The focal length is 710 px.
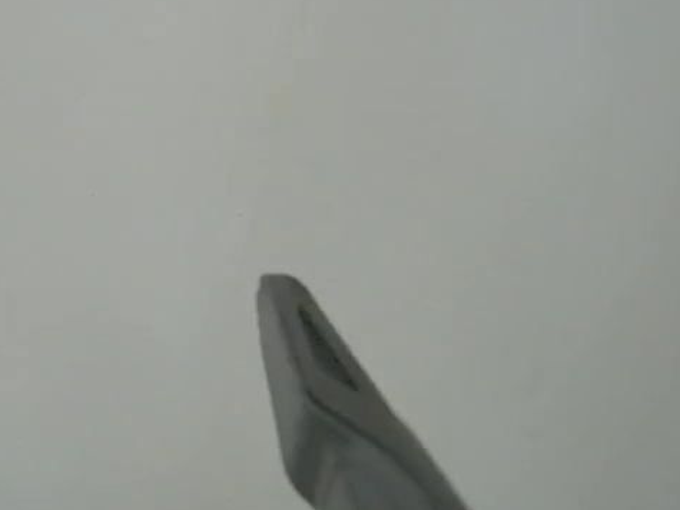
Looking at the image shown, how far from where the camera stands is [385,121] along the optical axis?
0.503 meters

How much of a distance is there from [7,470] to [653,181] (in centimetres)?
51.0

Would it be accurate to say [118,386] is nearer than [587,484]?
Yes

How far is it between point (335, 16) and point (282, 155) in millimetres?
98

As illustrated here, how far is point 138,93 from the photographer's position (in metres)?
0.456

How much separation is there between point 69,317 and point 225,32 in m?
0.229

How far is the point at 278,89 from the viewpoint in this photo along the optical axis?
479mm

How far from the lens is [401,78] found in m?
0.498

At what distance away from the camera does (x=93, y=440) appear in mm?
514

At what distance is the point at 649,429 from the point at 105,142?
1.491 feet

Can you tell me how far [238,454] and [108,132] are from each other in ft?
0.852

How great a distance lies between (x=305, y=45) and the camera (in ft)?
1.562

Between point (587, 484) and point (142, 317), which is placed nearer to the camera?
point (142, 317)

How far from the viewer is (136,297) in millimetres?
492

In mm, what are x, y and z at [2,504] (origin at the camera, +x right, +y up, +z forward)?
(-255, -197, 511)

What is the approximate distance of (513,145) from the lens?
531 millimetres

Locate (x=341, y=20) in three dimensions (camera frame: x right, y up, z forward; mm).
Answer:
(1, 155, 478)

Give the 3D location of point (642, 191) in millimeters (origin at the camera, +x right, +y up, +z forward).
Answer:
(201, 46, 563)

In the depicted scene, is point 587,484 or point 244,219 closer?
point 244,219

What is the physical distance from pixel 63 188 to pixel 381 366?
26.3cm

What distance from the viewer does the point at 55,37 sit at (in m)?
0.433
